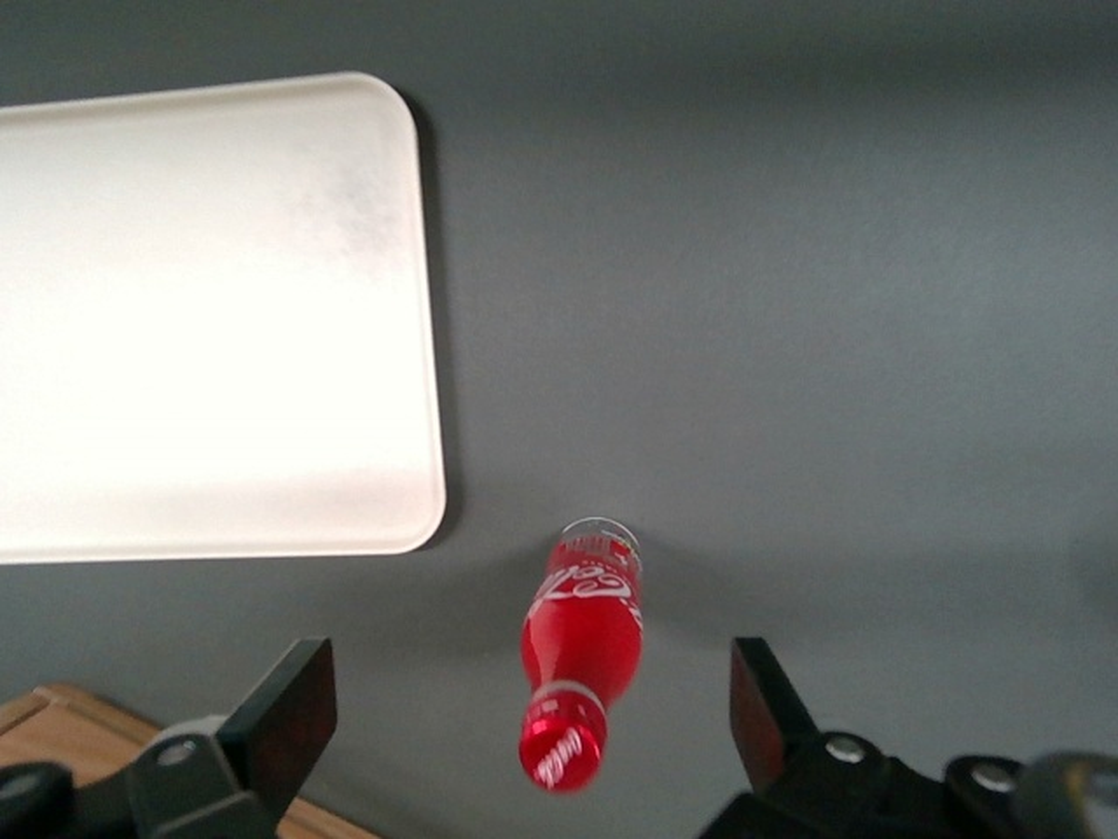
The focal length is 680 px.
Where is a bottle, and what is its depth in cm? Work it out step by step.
Position in the image: (580, 638)
Opposite edges: (521, 653), (638, 655)
Size in pixels = sqrt((638 - 521)^2 + (655 - 653)^2) = 117 px
Actual size ≈ 4.8 cm
Distance from the camera = focal length * actual size / size in pixels = 680 * 4.8 / 117 = 27.9 cm
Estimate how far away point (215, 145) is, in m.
0.379
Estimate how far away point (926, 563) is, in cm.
37.6
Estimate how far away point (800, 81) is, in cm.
35.0
